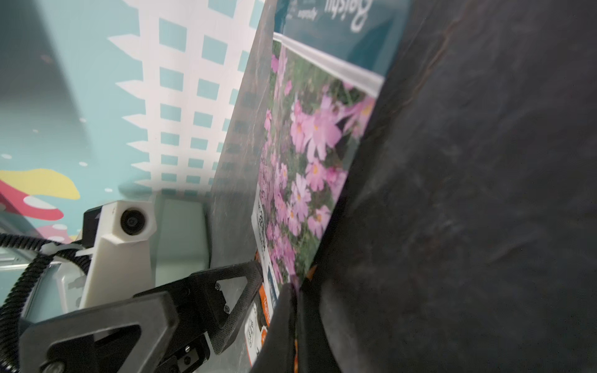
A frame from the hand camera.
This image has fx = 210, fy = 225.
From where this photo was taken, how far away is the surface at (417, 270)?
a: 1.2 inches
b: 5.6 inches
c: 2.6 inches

c

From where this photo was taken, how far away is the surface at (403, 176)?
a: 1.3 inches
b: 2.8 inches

b

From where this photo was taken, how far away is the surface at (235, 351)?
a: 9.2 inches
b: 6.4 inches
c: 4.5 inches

a

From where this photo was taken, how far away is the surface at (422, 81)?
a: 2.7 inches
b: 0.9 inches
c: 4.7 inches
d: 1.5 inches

a

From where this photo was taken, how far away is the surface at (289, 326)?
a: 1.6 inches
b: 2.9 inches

b

